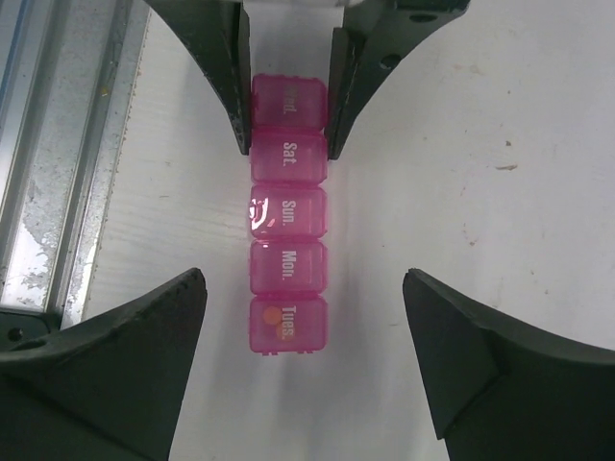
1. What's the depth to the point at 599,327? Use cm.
25.0 cm
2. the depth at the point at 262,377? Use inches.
8.1 in
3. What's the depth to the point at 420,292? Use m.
0.130 m
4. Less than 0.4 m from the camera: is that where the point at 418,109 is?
Yes
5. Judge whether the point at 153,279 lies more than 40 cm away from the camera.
No
